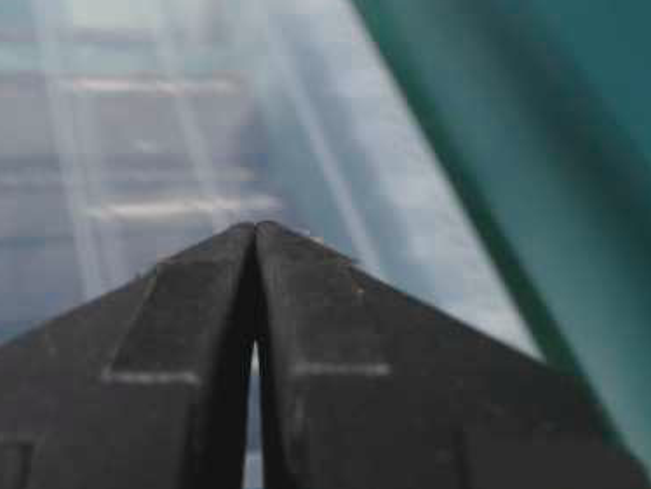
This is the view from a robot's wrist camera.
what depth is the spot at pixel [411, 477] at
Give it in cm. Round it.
8 cm

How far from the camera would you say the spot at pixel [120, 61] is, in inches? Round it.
20 in

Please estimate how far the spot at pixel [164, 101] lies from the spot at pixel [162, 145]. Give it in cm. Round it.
3 cm

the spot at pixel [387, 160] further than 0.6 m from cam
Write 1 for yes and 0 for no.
0

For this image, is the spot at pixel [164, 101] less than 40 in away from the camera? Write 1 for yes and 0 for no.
1

